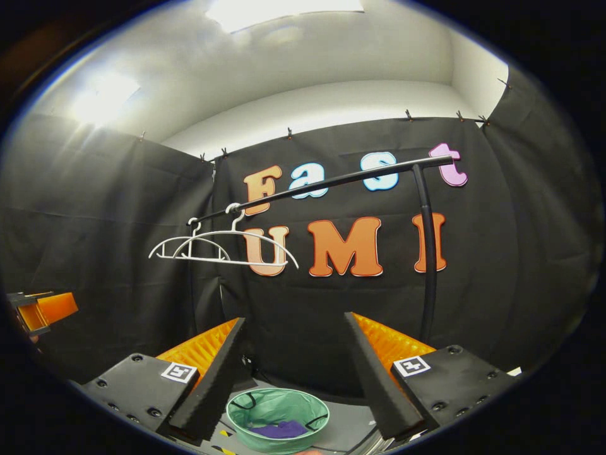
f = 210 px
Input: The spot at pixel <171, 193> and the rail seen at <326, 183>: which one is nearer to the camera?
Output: The rail seen at <326, 183>, by the look of it.
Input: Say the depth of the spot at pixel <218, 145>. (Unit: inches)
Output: The depth is 87.0 in.
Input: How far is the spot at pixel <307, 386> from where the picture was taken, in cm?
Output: Close to 89.4 cm.
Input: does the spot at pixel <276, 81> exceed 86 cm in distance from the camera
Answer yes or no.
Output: Yes
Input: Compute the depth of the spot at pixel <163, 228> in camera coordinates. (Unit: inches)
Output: The depth is 42.7 in.
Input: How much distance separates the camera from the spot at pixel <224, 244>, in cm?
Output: 141.6 cm or so.
